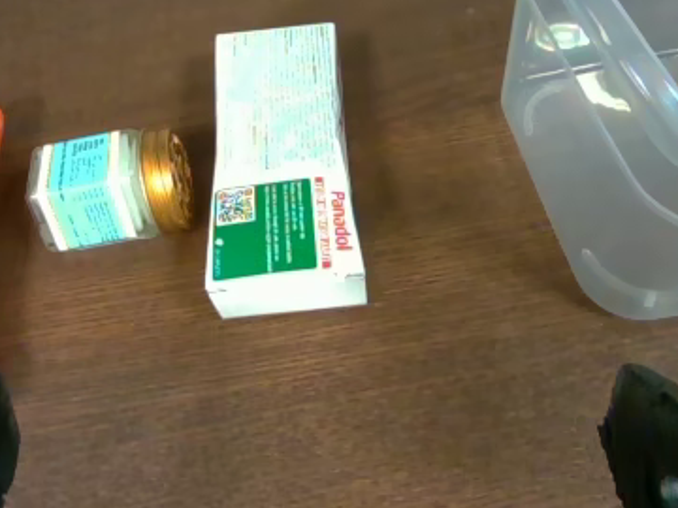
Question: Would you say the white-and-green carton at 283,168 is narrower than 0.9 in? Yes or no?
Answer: No

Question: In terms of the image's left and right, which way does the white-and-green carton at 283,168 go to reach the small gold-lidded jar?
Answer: Left

